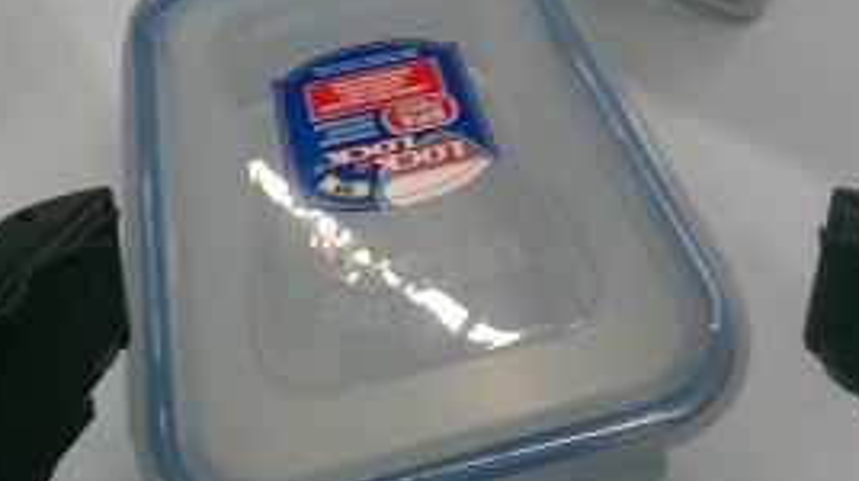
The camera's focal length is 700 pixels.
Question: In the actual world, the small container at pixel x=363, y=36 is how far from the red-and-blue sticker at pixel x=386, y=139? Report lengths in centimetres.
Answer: Around 2.6 cm, point to point.

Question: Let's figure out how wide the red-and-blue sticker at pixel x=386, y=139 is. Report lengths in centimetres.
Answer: About 3.7 cm.

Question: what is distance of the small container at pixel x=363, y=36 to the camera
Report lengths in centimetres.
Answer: About 14.4 cm.

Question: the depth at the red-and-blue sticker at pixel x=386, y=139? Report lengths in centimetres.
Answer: 12.9 cm.

